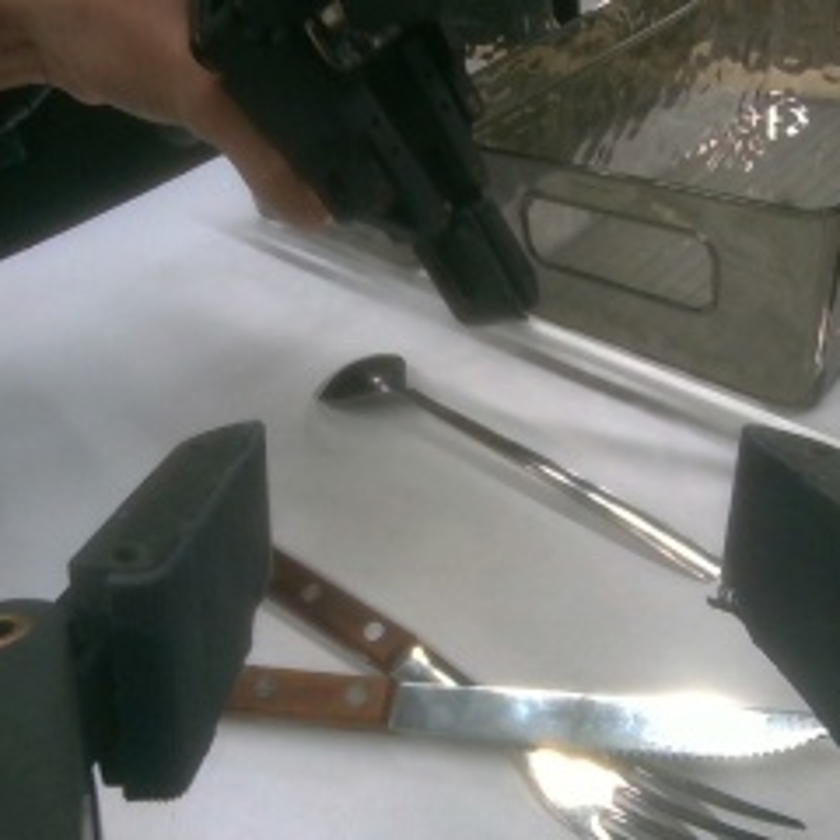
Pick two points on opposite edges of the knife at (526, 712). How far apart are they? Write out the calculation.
Actual size ~ 1.3 cm
Opposite edges: (524, 745), (528, 690)
Apparent size = sqrt((528 - 524)**2 + (745 - 690)**2) = 55 px
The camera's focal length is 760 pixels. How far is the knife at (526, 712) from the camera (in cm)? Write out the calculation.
Distance = focal length * actual size / apparent size = 760 * 1.3 / 55 = 18.0 cm
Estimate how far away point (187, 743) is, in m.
0.07
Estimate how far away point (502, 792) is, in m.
0.19
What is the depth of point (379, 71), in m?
0.23
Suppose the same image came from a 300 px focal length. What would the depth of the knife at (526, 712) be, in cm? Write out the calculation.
Distance = focal length * actual size / apparent size = 300 * 1.3 / 55 = 7.1 cm
